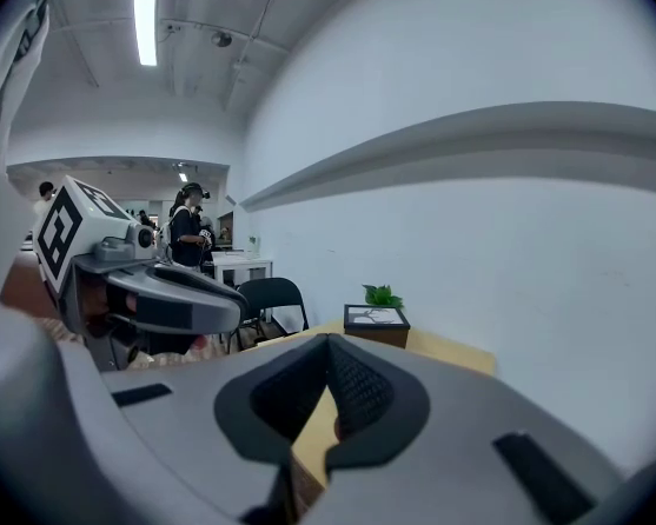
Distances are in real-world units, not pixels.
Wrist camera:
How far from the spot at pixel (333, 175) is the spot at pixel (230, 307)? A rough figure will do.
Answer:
108 cm.
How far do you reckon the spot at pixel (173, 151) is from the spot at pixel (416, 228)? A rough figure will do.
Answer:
342 cm.
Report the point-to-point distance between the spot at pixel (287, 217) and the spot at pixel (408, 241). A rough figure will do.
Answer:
114 cm.
